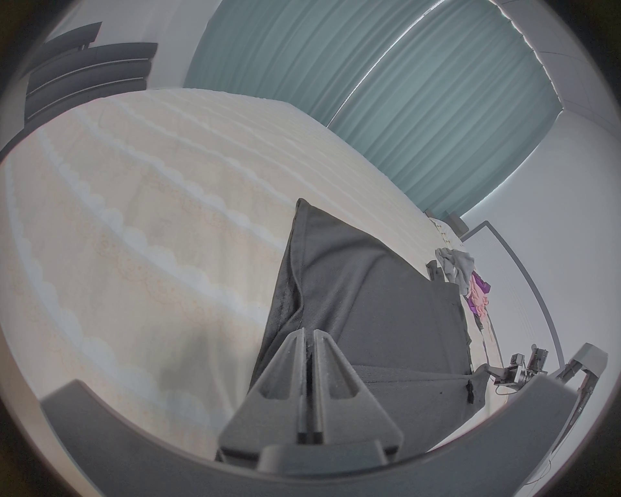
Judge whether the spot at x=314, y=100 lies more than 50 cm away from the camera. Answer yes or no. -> Yes
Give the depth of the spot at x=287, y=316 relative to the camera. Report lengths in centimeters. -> Approximately 12.8 cm
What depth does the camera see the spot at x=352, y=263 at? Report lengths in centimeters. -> Approximately 21.3 cm
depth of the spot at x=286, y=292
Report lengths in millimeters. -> Approximately 141 mm
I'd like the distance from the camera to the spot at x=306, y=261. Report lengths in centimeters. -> Approximately 17.3 cm
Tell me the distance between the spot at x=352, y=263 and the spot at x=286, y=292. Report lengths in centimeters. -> Approximately 10.6 cm
